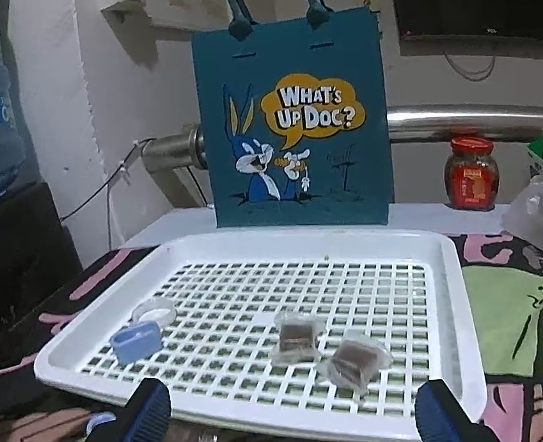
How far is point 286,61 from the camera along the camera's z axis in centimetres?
51.7

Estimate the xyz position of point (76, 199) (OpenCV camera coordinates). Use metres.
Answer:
(-0.344, -0.047, 0.637)

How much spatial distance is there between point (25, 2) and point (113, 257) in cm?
50.2

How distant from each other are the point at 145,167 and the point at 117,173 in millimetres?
85

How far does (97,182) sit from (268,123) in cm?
29.9

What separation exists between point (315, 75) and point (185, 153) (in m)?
0.281

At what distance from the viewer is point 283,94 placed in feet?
1.747

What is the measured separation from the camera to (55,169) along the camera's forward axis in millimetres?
627

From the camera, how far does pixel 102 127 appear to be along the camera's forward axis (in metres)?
0.599

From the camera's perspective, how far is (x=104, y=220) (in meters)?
0.635

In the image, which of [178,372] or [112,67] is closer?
[178,372]

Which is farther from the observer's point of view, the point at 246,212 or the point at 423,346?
the point at 246,212

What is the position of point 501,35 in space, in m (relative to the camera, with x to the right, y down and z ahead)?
(0.894, -0.783, 1.258)

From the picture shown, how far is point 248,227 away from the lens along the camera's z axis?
58.9cm

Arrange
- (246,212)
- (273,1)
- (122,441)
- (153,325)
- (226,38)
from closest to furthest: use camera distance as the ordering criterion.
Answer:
(122,441) → (153,325) → (226,38) → (246,212) → (273,1)

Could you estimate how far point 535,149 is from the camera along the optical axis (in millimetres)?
453

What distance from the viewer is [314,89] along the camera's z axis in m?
0.516
